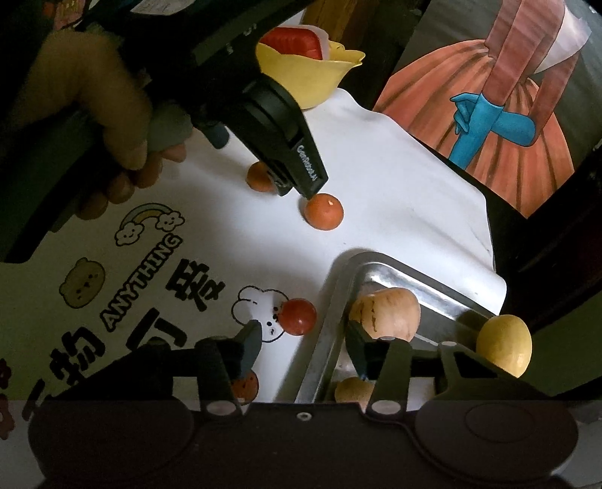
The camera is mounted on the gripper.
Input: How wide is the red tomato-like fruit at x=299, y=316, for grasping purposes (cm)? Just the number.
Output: 2.6
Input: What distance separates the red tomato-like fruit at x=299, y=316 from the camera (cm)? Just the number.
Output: 17.6
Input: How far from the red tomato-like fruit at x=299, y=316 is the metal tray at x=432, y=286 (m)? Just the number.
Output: 0.131
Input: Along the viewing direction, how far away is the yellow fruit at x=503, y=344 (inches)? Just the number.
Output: 7.1
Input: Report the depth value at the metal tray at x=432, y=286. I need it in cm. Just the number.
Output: 23.1
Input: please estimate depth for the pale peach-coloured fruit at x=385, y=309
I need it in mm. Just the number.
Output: 166
